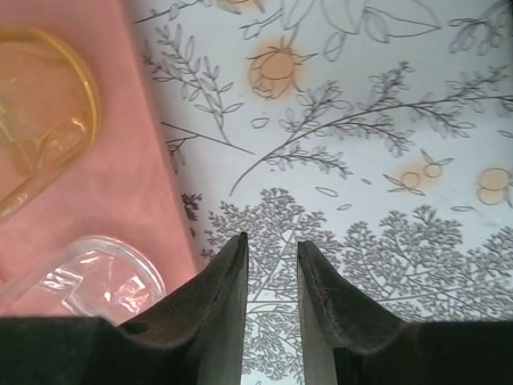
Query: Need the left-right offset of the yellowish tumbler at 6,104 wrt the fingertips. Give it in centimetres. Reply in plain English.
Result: The left-right offset of the yellowish tumbler at 6,104 with respect to the end effector is 8.4 centimetres to the left.
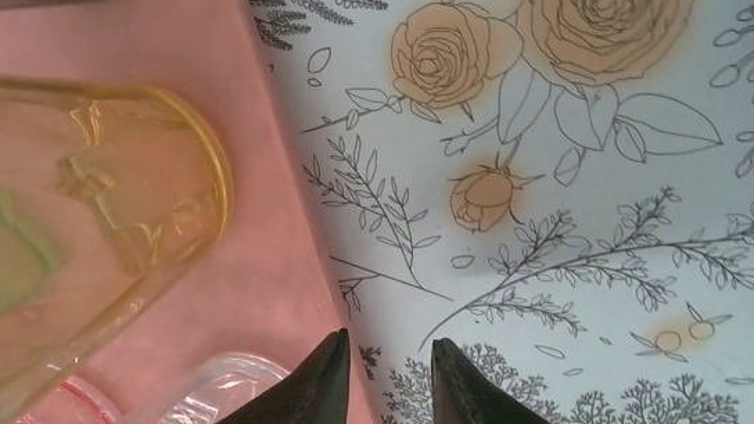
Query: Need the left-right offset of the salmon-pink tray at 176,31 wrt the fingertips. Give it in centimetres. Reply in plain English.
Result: The left-right offset of the salmon-pink tray at 176,31 with respect to the end effector is 6.2 centimetres to the left.
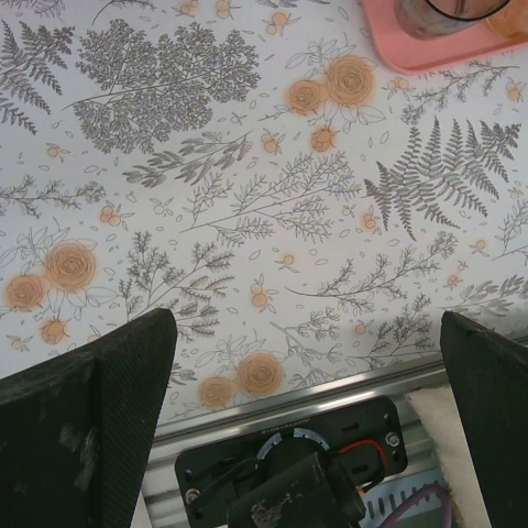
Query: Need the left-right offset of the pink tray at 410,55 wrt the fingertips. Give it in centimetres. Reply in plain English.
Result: The left-right offset of the pink tray at 410,55 with respect to the end effector is 8.9 centimetres to the right.
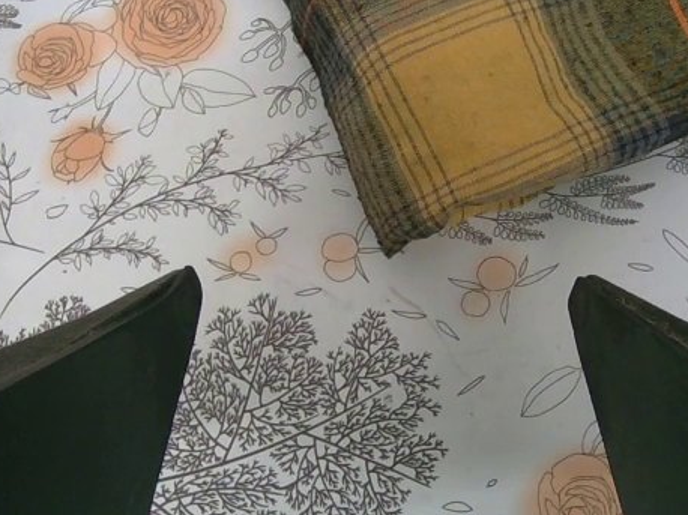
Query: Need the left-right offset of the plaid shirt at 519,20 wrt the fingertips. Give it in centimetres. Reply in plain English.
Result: The left-right offset of the plaid shirt at 519,20 with respect to the end effector is 3.6 centimetres to the right.
